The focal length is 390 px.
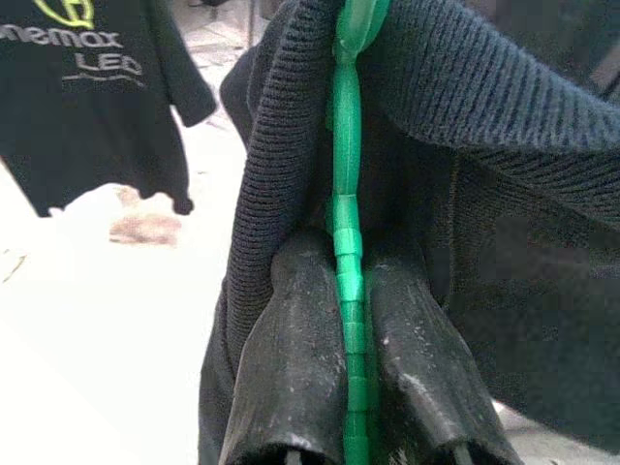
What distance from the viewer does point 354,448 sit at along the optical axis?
0.06 meters

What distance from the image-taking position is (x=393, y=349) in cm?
5.7

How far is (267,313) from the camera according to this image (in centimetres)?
6.6

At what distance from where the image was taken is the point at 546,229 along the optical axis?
0.08 meters

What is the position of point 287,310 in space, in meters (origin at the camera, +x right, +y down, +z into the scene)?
(-0.004, 0.012, 0.064)

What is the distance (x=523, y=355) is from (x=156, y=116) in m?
0.72

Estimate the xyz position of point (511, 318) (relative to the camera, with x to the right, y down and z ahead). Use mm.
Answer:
(52, 21, 100)

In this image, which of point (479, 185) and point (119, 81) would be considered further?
point (119, 81)

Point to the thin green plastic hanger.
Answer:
(347,243)

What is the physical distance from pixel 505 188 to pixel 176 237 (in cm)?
96.9

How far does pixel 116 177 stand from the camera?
80.8cm

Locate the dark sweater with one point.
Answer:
(503,126)

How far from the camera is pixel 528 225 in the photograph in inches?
3.34

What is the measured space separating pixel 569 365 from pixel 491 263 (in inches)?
1.38

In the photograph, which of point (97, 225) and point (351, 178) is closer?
point (351, 178)

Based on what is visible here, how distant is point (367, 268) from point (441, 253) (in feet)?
0.10

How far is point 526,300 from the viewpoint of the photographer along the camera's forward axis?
0.315 ft

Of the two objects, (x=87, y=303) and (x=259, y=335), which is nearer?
(x=259, y=335)

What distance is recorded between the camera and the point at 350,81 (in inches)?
2.99
